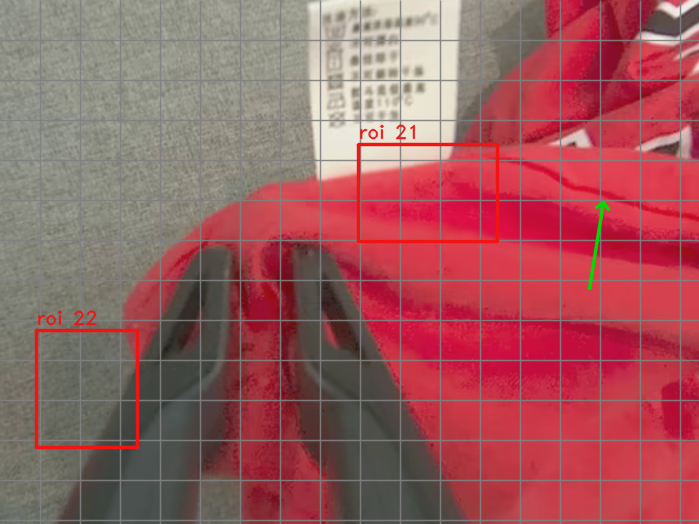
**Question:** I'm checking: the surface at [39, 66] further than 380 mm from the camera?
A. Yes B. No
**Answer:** B.

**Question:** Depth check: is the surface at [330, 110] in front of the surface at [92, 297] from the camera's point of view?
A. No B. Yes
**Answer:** B.

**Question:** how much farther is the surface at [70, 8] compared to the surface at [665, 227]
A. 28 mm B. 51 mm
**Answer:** B.

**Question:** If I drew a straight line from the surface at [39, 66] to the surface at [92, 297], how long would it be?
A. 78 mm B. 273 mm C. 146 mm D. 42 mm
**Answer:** A.

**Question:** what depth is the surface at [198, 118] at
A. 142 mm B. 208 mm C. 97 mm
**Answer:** B.

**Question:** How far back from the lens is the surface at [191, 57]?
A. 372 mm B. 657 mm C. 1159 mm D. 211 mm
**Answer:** D.

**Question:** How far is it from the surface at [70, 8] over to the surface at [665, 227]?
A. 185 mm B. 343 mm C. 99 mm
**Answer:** A.

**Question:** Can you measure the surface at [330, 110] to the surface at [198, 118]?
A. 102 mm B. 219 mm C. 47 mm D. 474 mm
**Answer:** A.

